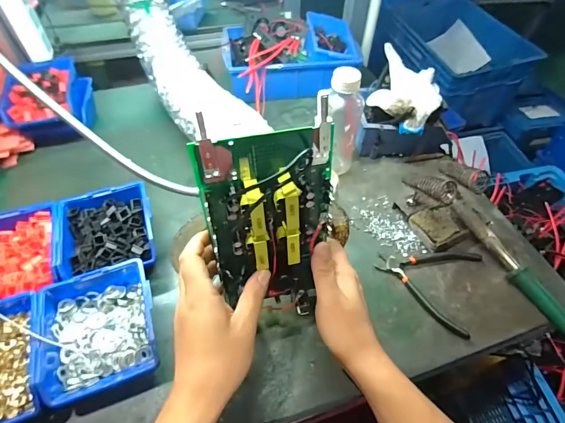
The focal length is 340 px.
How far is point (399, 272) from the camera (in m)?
0.482
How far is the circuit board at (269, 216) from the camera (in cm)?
33.8
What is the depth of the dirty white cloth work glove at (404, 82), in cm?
58.6
